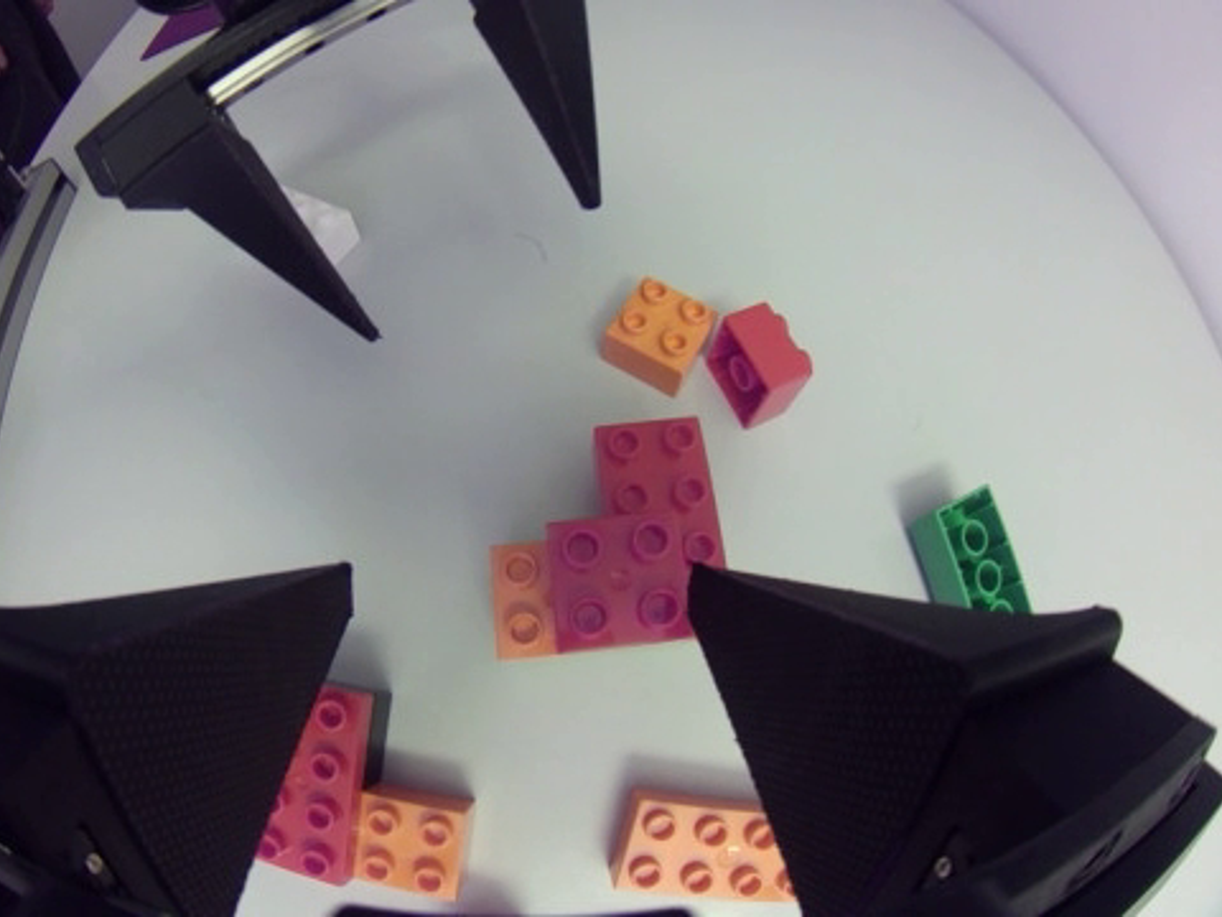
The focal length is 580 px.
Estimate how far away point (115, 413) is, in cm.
22.3
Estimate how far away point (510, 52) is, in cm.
14.5
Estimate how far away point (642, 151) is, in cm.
26.4
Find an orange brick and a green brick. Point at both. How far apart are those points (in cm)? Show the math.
Orange brick: pixel (655, 340), depth ~ 19.7 cm
Green brick: pixel (961, 536), depth ~ 15.9 cm
Offset across the image ~ 12.7 cm
Depth offset = 19.7 - 15.9 = 3.8 cm
Distance = sqrt(offset across the image**2 + depth offset**2) = sqrt(12.7**2 + 3.8**2) = 13.3 cm
